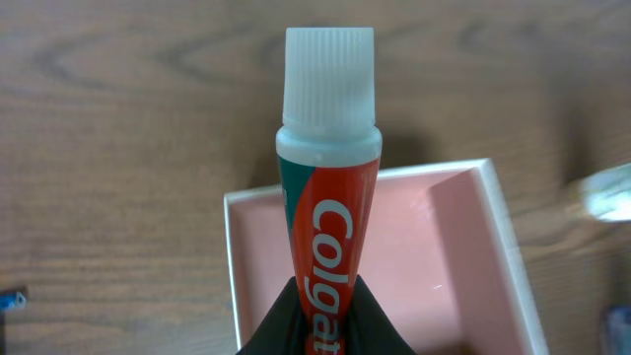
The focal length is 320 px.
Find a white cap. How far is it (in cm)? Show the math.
Location: (329, 53)
Endpoints: (328, 28), (328, 133)
Span in the image = 133 - 28 = 105 px
Real span ≈ 1.8 cm
Distance = focal length * real span / span in the image = 320 * 1.8 / 105 = 5.5 cm
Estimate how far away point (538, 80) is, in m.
0.385
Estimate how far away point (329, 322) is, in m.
0.072
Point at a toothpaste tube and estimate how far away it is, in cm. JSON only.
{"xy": [329, 136], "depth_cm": 5.5}
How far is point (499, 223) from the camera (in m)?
0.229
